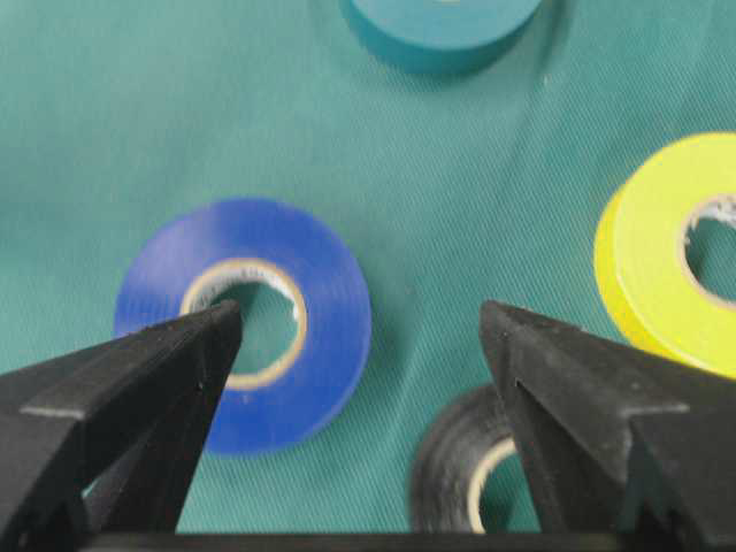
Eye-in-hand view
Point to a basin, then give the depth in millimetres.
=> not in frame
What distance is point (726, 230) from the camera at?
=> approx. 238 millimetres
